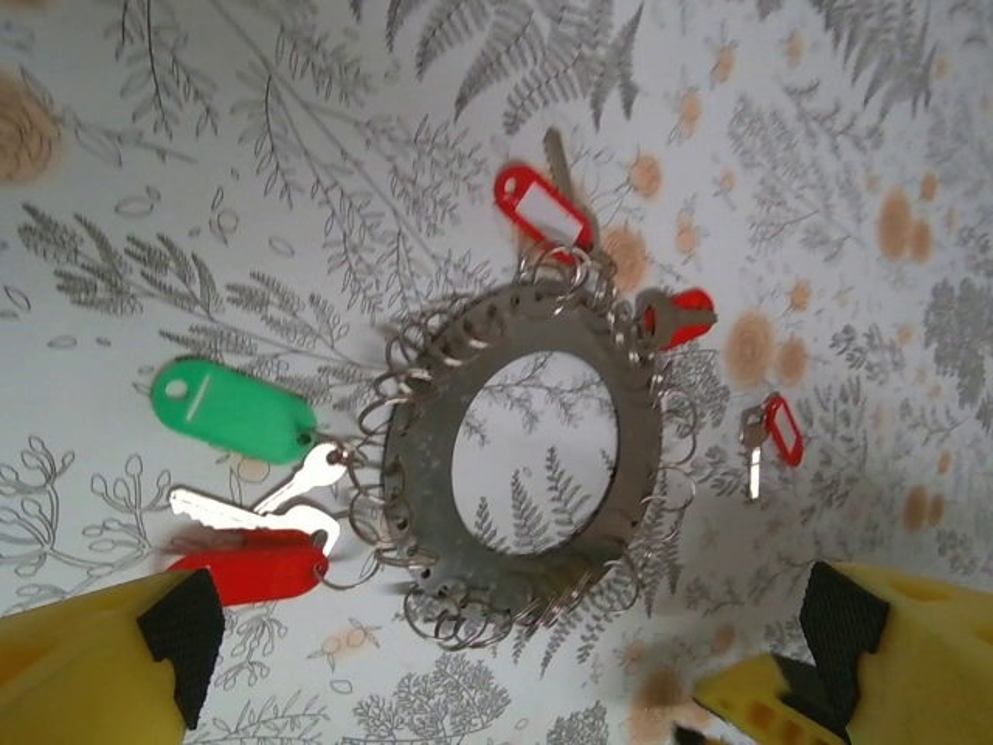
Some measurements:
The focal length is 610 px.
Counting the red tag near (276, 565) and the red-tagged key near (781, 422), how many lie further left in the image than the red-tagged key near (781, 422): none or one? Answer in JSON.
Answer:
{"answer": "one"}
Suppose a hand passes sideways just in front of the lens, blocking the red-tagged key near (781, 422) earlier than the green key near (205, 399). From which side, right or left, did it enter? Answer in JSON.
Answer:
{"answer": "right"}
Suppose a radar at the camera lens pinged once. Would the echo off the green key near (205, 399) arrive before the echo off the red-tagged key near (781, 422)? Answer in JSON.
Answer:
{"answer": "yes"}
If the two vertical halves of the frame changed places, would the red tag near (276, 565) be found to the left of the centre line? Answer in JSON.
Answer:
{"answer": "no"}
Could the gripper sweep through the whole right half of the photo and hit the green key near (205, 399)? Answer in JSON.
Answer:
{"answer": "no"}
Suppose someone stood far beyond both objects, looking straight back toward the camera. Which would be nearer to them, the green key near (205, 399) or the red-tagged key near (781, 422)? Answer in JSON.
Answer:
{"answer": "the red-tagged key"}
